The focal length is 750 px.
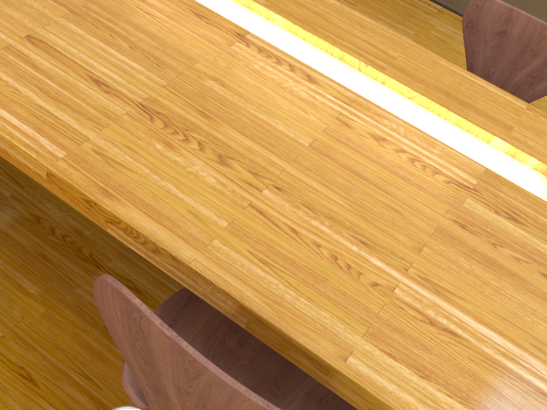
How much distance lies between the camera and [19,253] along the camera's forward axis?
5.48ft

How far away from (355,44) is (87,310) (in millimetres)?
799

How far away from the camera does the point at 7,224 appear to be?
5.62 ft

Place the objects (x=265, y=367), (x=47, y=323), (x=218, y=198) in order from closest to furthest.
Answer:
1. (x=218, y=198)
2. (x=265, y=367)
3. (x=47, y=323)

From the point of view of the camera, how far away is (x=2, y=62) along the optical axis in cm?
118

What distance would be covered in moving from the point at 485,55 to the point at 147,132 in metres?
1.44

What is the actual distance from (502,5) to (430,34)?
1142 mm

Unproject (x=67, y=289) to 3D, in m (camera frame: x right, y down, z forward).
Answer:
(-0.46, 0.19, 1.64)

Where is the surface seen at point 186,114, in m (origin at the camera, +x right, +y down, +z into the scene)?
(-0.14, -0.15, 1.21)

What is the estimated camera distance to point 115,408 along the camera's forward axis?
1.11m

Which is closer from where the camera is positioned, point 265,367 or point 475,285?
point 475,285

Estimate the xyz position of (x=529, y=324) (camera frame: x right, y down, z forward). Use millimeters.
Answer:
(360, 168, 1085)

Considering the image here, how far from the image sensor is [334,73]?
1.41m

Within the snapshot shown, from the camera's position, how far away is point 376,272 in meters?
1.08

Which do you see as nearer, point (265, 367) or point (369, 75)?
point (265, 367)

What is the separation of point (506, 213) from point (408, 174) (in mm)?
168

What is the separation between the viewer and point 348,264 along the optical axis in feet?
3.53

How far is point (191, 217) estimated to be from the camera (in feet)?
3.49

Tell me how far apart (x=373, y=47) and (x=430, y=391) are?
28.9 inches

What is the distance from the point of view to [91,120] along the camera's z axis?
1144mm

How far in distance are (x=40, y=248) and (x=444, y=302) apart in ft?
3.26

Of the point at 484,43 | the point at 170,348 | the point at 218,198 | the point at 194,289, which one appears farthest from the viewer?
the point at 484,43

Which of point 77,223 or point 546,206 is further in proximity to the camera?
point 77,223
